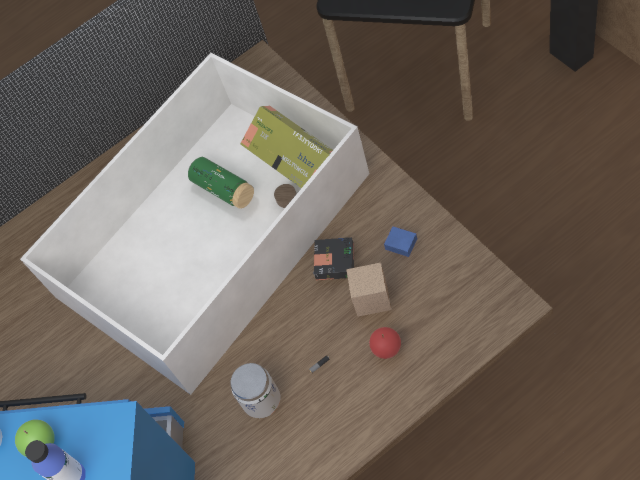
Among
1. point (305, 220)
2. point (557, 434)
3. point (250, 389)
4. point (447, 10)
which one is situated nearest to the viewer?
point (250, 389)

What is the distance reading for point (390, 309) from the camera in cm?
193.4

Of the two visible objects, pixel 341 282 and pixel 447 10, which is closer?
pixel 341 282

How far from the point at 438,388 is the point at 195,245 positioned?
0.611 meters

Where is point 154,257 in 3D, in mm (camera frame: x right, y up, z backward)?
(-353, -37, -2099)

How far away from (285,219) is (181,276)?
29.8 cm

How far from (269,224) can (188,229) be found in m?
0.179

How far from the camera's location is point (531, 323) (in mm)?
1868

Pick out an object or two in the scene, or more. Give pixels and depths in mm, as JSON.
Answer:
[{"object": "box", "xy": [333, 258], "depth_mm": 1986}, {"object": "block", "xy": [400, 241], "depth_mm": 1983}]

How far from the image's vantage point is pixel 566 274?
2727mm

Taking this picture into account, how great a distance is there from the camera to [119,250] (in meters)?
2.125

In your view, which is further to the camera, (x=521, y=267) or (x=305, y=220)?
(x=521, y=267)

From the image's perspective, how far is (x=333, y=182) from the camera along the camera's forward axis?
78.42 inches

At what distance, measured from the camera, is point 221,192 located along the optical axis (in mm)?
2091

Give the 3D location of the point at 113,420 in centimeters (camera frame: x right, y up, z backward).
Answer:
(-33.0, -28.8, -157.0)

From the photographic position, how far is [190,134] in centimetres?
220.1

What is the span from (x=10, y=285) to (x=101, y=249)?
21.3 centimetres

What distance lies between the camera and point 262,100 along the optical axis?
2140 millimetres
